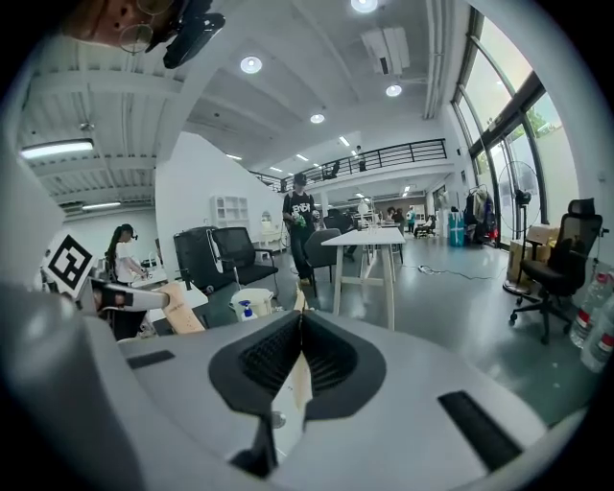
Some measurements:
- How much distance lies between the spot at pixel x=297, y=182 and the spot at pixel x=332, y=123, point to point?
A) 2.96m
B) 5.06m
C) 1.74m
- B
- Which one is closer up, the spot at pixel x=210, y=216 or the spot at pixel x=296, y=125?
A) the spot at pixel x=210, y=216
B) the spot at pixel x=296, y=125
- A
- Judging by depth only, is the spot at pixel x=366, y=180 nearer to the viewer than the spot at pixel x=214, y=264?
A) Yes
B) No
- B
